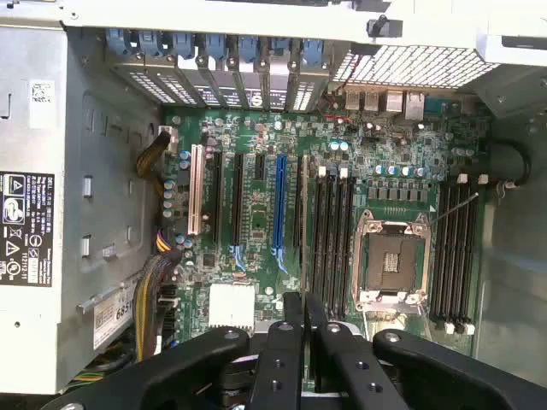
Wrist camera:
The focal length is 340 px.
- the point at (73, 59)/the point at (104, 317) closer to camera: The point at (73, 59)
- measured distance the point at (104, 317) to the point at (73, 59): 0.173 m
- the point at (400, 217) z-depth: 0.334 m
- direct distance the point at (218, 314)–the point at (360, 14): 0.277 m
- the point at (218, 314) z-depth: 0.330 m
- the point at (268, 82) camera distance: 0.245 m
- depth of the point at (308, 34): 0.178 m
